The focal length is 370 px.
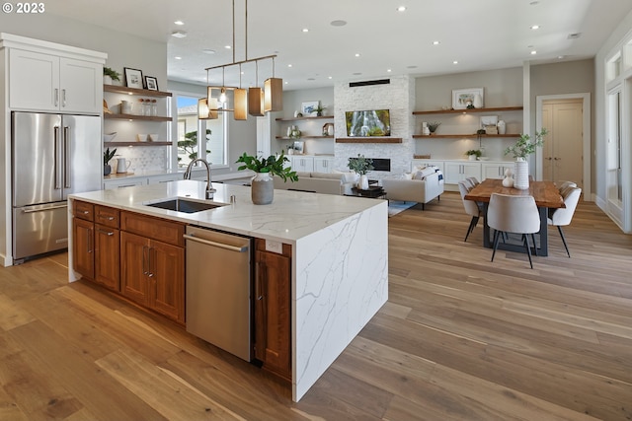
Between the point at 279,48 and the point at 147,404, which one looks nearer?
the point at 147,404

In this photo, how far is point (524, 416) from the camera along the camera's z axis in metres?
1.85

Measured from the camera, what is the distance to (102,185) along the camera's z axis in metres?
4.97

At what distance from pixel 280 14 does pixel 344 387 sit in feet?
16.3

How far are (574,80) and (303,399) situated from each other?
31.8 ft

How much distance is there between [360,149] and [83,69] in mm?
7959

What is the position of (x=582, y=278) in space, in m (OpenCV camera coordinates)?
(2.66, 0.68, 3.74)

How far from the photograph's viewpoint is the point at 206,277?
2334 millimetres

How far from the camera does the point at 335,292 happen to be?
2.32m

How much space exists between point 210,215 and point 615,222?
6750mm

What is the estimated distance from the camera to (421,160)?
34.9 feet

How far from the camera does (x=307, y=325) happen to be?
2.05 m

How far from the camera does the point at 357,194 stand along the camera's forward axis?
7660 mm

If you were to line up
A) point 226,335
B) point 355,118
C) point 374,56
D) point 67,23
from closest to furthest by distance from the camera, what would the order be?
point 226,335 → point 67,23 → point 374,56 → point 355,118

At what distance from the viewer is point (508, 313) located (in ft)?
9.89

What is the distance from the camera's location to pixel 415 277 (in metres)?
3.82

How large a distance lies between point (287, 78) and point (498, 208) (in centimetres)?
781

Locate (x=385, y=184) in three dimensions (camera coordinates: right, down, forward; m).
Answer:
(1.49, -0.55, 7.99)

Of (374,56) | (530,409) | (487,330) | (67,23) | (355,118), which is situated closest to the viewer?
(530,409)

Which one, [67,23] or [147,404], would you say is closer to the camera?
[147,404]

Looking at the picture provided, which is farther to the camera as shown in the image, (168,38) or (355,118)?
(355,118)

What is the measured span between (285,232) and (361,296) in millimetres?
943

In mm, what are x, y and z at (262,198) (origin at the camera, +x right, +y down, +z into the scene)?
(-425, -94, 2955)
